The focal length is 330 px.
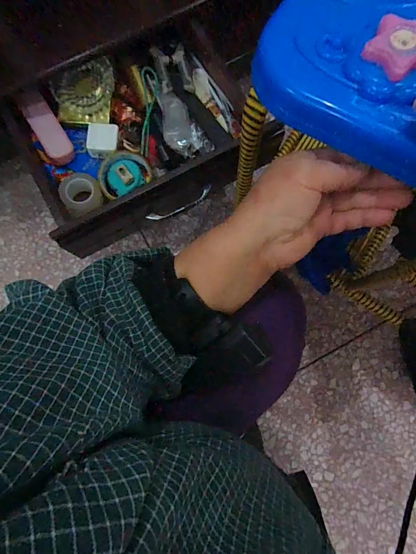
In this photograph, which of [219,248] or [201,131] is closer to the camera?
[219,248]

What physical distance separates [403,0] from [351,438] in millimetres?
648

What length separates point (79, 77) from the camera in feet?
1.751

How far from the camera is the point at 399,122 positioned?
203 millimetres

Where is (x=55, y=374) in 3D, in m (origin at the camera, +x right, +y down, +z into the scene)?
(-0.077, 0.049, 0.166)

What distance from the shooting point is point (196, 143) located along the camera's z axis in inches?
22.25

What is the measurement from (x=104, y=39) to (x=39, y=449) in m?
0.604

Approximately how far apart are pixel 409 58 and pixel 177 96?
1.443ft

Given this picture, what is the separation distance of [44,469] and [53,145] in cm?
55.3

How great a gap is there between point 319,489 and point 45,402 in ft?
2.051

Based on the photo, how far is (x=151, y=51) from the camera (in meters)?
0.551

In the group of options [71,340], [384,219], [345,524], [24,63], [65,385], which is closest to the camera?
[65,385]

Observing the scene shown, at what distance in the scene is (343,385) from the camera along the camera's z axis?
633 mm

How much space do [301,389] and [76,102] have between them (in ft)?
2.146

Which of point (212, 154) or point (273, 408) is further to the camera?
point (273, 408)

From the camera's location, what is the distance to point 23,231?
0.696 metres

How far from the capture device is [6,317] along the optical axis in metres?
0.188

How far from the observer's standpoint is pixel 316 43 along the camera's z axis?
21.6 centimetres

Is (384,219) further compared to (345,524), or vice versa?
(345,524)

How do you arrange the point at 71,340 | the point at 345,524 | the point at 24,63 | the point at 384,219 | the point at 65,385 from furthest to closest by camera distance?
1. the point at 345,524
2. the point at 24,63
3. the point at 384,219
4. the point at 71,340
5. the point at 65,385

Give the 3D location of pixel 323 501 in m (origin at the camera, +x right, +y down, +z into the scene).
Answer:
(0.212, 0.412, 0.600)

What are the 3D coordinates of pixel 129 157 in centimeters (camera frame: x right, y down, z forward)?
(-13.0, -19.9, 54.3)

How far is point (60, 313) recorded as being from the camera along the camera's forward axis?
206 millimetres
